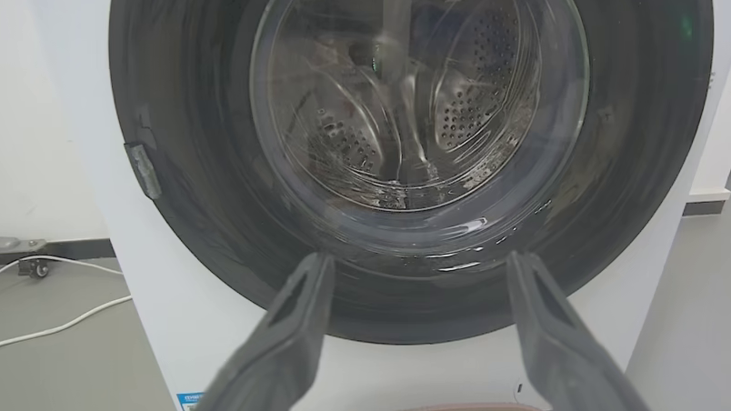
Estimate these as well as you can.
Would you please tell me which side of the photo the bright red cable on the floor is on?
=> The cable on the floor is actually white, and it is on the left side.
Give me the depth of the spot at 582,22. I need it in inches.
=> 14 inches
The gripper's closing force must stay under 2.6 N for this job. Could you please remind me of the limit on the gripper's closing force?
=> Under 2.6 N.
How much distance separates the camera from the spot at 628,111, in inches?
=> 15 inches
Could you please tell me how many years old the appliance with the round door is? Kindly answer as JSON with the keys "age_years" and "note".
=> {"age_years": null, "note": "I'm sorry, the appliance's age can't be told from the photo."}
what is distance of the door @ 638,105 to the camera
I need it in inches.
=> 15 inches
I'm wondering how far the door @ 638,105 is from the spot at 75,25. I need it in inches.
=> 18 inches
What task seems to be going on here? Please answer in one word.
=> Laundry
